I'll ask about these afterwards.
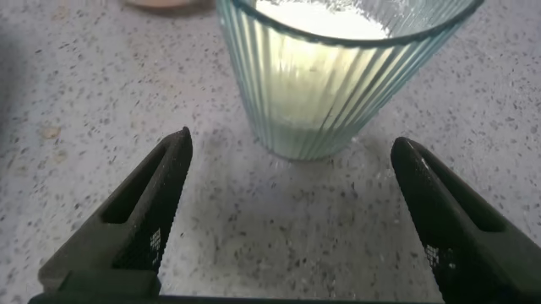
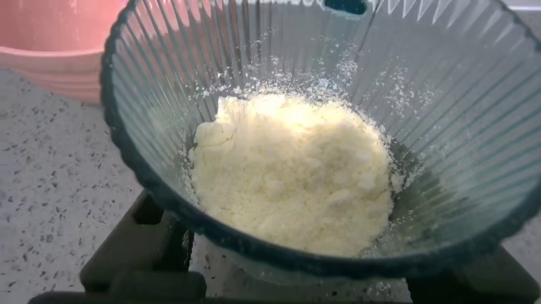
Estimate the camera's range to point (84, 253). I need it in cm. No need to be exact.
Maybe 14 centimeters.
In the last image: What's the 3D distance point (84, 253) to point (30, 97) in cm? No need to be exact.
About 13 centimeters.
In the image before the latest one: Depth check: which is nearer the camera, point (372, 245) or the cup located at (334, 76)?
The cup located at (334, 76) is nearer.
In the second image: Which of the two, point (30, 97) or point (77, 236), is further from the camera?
My answer is point (30, 97).
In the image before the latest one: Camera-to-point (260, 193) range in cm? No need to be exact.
Maybe 16 centimeters.
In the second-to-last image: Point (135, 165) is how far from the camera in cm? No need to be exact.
Close to 16 centimeters.
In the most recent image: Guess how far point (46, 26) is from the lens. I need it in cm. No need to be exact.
I'd estimate 18 centimeters.
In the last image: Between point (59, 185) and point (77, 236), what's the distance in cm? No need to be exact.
It comes to 4 centimeters.
